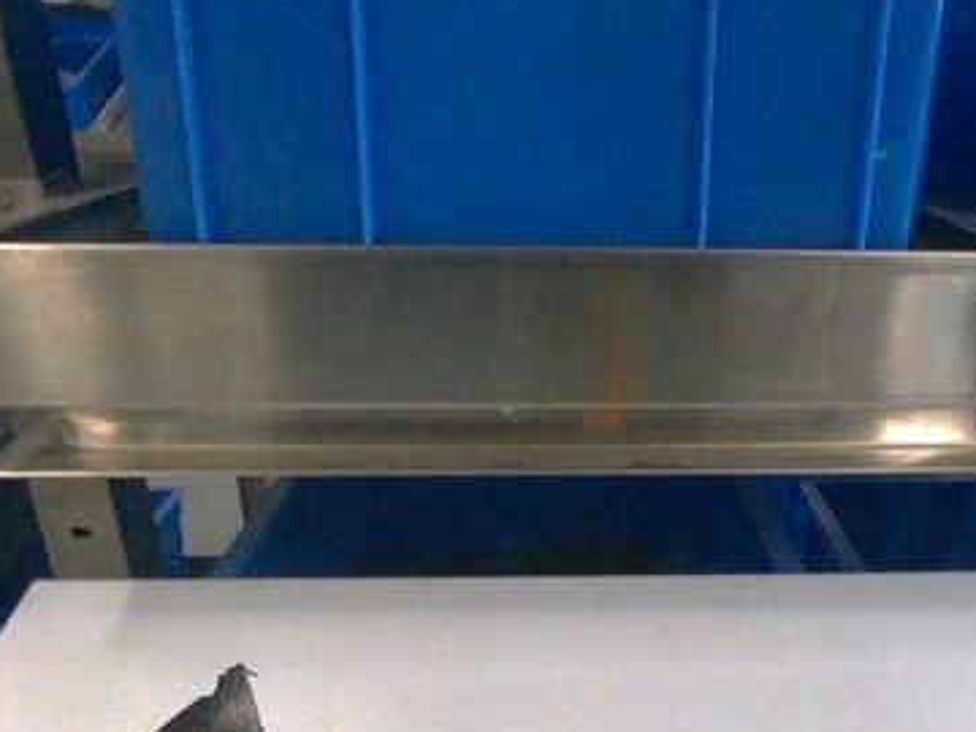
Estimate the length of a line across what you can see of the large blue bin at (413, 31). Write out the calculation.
Actual span ≈ 30.8 cm
Edges: (120, 31), (936, 31)
Apparent span = 936 - 120 = 816 px
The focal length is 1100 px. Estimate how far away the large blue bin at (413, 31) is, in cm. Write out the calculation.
Depth = focal length × actual span / apparent span = 1100 × 30.8 / 816 = 41.5 cm
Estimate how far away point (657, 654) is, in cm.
50.5
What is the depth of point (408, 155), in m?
0.428
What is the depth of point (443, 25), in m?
0.408
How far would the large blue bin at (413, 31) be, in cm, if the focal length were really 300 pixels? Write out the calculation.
Depth = focal length × actual span / apparent span = 300 × 30.8 / 816 = 11.3 cm
